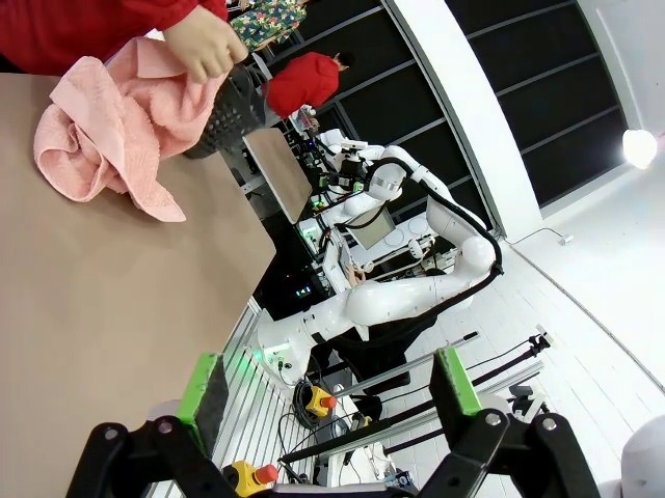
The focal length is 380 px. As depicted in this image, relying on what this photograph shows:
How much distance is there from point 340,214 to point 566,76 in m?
4.096

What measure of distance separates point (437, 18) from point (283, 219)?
3.469 meters

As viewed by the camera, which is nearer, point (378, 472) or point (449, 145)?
point (378, 472)

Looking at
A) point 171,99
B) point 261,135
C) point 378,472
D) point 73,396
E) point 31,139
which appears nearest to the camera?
point 73,396

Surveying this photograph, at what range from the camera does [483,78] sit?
13.184 ft

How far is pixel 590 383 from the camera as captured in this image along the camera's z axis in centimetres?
194.6

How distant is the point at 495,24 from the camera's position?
12.276ft

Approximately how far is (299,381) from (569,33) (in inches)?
208.44

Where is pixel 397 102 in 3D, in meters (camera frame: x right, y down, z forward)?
(0.826, -1.913, 4.406)

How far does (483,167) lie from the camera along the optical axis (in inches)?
174.29

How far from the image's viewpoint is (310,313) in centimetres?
106.3

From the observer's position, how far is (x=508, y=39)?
379.8cm

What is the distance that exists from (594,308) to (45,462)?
332.1 centimetres

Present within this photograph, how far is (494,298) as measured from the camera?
12.018 ft

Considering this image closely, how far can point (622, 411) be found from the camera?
1.583 metres

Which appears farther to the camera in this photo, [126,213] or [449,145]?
[449,145]

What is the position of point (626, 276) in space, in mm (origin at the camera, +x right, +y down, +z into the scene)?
(2531, 185, 2535)

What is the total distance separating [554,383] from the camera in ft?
7.128

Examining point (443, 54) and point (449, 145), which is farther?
point (449, 145)

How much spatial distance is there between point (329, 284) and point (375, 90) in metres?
3.169

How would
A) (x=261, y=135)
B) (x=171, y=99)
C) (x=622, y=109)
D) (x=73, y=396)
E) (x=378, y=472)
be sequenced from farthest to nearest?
(x=622, y=109) → (x=261, y=135) → (x=378, y=472) → (x=171, y=99) → (x=73, y=396)

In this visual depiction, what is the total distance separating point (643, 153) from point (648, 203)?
593mm

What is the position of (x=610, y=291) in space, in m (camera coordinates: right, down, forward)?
(2.343, 0.303, 2.546)
